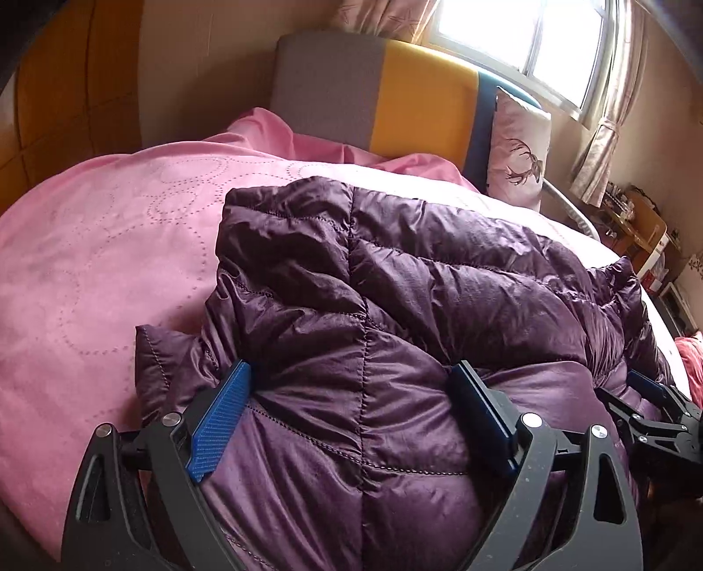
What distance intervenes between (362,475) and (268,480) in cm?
3.4

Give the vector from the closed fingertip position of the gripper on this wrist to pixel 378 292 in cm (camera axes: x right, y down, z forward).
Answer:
(1.3, -3.4, 0.5)

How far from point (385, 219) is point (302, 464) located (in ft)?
0.457

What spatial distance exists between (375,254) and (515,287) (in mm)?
85

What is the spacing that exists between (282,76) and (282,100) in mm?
98

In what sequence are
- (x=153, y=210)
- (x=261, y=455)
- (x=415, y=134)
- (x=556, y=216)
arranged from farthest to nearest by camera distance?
(x=556, y=216), (x=415, y=134), (x=153, y=210), (x=261, y=455)

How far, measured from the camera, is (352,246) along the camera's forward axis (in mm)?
151

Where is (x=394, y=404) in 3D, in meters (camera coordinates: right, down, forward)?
(0.017, 0.045, 0.102)

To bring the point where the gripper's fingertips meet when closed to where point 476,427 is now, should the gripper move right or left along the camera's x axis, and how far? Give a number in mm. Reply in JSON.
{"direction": "right", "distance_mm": 48}

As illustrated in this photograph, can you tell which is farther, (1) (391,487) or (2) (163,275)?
(2) (163,275)

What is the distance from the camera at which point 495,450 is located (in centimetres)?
7.1

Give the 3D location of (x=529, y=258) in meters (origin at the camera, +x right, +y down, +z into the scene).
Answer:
(0.120, -0.023, 0.157)

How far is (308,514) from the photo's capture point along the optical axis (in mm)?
71

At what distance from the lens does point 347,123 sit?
82.3 centimetres

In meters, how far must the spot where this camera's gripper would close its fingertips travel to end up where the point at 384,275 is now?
0.047

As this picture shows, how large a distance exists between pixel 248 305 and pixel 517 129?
43.22 inches

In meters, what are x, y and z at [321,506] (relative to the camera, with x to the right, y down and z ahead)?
(-0.011, 0.074, 0.073)

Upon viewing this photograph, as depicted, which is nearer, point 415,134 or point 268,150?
point 268,150

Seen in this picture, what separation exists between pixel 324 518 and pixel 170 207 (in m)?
0.327

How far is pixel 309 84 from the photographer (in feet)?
2.416

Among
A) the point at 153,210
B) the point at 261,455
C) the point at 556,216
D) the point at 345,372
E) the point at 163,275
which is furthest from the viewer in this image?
the point at 556,216

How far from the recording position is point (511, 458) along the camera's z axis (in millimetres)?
61

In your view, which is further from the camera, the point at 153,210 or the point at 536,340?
the point at 153,210

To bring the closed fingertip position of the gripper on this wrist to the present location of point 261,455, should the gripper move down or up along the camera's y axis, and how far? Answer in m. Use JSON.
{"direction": "down", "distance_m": 0.026}

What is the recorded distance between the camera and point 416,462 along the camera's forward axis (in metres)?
0.085

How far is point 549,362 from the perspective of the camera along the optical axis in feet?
0.395

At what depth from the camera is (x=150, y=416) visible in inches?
3.42
